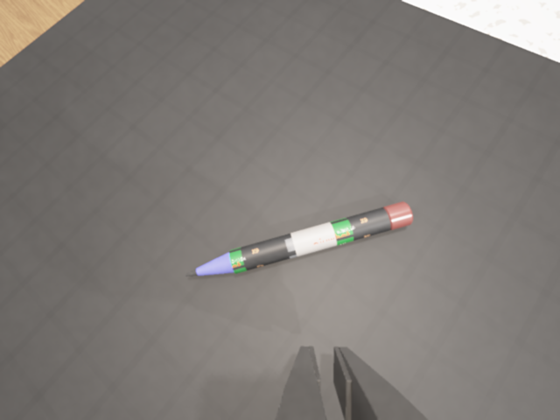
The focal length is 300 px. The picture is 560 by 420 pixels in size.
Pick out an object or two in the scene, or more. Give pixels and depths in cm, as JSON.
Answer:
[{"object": "marker", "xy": [309, 240], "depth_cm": 18.2}]

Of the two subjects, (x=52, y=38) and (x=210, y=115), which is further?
(x=52, y=38)

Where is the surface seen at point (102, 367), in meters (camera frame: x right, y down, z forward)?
(-0.106, 0.094, 0.183)

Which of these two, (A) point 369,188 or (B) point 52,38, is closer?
(A) point 369,188

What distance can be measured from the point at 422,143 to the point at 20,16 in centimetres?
186.1

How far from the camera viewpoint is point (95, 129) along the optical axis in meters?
0.25

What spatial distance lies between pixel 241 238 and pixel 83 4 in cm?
30.2

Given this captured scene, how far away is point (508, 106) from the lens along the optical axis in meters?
0.22

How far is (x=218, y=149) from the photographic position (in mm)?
229

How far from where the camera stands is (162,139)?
0.779ft

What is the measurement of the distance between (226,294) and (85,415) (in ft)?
0.34

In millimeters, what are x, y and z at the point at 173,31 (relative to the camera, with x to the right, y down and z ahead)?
(-98, -164, 280)

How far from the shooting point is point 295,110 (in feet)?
0.77

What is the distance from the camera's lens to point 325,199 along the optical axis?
0.21m

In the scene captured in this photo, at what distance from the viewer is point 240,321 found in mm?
184

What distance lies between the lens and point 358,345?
0.17 meters

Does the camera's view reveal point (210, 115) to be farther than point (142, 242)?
Yes

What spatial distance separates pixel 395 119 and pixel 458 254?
0.339 ft
